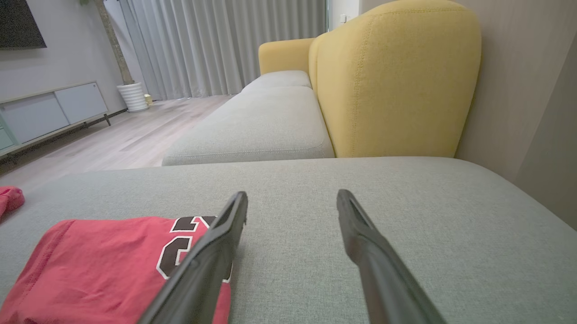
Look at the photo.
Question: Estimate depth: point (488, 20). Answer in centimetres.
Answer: 46.9 cm.

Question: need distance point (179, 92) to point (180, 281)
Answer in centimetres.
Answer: 449.3 cm.

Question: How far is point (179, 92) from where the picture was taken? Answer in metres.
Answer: 3.836 m.

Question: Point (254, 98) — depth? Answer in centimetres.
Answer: 117.8 cm.

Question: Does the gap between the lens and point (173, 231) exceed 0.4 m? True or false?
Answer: False.

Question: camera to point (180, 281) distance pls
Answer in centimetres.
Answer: 6.4 cm.

